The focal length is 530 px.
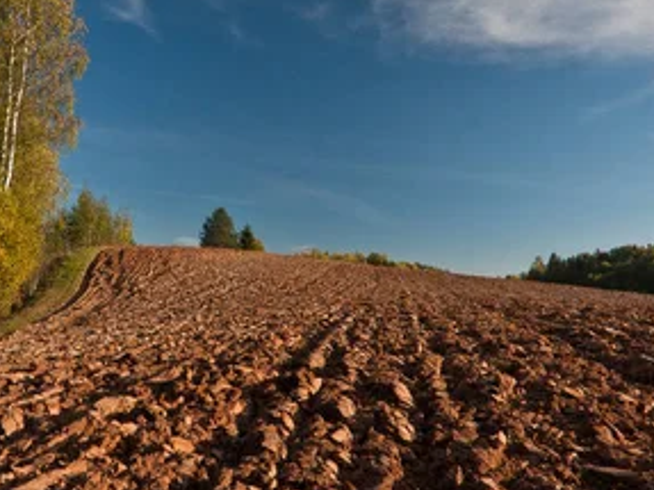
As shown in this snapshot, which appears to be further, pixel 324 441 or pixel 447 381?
pixel 447 381

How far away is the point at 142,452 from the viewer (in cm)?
479

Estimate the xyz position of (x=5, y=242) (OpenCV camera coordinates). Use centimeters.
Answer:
(-1007, -6, 1494)

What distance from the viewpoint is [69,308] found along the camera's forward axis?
16.8m

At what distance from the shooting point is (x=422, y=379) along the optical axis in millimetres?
7398

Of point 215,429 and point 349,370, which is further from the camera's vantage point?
point 349,370

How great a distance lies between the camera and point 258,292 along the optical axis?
18972 millimetres

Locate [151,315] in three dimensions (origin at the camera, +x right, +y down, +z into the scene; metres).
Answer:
(-4.89, 1.97, 14.06)

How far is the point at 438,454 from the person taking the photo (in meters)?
5.07

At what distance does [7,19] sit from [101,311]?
11.0 meters

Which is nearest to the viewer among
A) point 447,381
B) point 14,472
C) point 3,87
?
point 14,472

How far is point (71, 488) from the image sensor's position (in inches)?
157

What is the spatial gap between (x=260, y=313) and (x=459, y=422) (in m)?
8.50

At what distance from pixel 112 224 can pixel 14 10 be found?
43745 mm

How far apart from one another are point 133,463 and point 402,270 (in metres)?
31.2

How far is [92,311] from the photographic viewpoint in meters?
15.9

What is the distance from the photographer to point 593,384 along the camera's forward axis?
7.24 metres

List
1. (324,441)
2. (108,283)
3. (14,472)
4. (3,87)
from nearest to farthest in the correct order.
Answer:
(14,472) < (324,441) < (3,87) < (108,283)

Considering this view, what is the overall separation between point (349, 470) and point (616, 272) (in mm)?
56755

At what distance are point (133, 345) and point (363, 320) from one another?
17.3 ft

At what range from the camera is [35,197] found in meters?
20.3

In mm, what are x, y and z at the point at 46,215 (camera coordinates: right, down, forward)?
(-13227, -1398, 22908)
